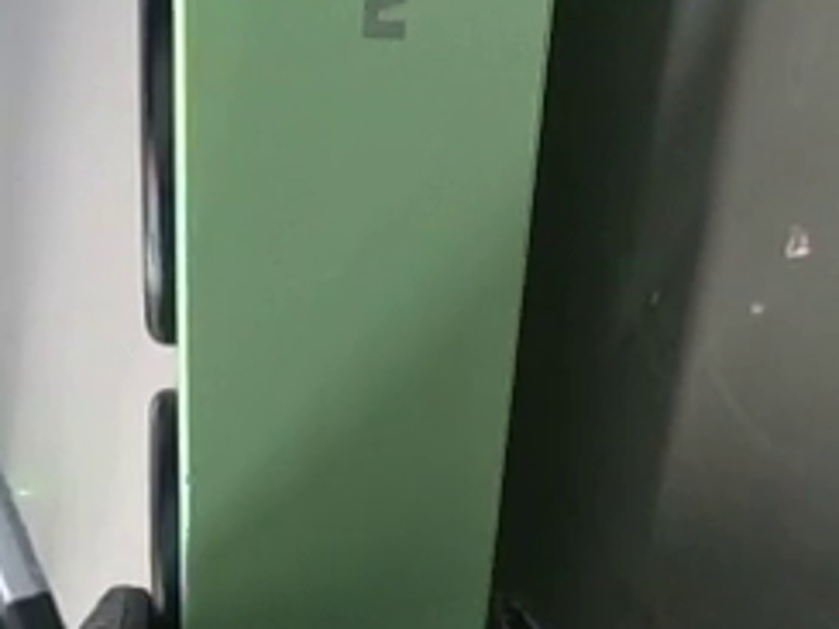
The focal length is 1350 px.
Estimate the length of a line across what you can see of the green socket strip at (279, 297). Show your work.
Actual size: about 3.3 cm
Opposite edges: (149, 297), (520, 297)
Apparent size = 520 - 149 = 371 px
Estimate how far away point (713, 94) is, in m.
0.112
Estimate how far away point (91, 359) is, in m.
0.273
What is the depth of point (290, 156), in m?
0.111
